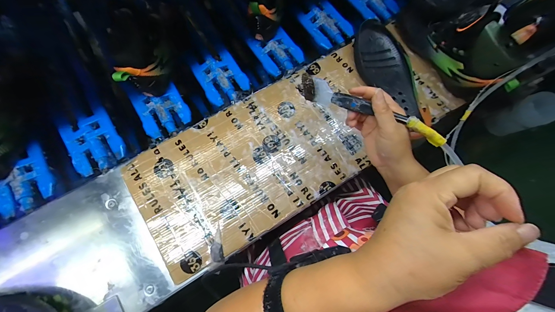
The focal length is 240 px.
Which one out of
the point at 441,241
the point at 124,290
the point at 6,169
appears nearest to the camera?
the point at 441,241

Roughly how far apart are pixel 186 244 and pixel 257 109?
0.268 m

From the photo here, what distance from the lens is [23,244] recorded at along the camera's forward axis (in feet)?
1.288

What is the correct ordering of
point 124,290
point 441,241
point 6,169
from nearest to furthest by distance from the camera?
point 441,241 → point 124,290 → point 6,169

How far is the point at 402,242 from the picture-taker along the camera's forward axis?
154mm

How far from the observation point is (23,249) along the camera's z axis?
391mm

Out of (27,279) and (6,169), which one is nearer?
(27,279)

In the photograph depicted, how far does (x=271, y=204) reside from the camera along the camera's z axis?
415 millimetres

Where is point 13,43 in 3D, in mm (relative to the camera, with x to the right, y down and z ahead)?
(-552, -235, 504)

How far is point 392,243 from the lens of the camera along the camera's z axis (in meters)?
0.158

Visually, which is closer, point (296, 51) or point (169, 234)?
point (169, 234)

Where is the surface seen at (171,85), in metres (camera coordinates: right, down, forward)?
(-0.230, -0.152, 0.522)

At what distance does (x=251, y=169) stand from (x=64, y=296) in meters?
0.354

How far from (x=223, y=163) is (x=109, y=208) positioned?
0.204 metres

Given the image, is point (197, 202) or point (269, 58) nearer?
point (197, 202)

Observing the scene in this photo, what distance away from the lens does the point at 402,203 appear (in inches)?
6.55

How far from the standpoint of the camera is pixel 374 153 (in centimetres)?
34.9

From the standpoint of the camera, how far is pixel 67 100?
487mm

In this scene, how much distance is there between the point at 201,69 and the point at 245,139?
214 millimetres

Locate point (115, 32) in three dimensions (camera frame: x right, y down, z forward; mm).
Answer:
(-262, -200, 388)

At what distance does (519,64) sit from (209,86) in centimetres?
56.9

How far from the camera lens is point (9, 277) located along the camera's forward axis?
38.0 centimetres

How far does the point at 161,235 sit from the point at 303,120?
319mm
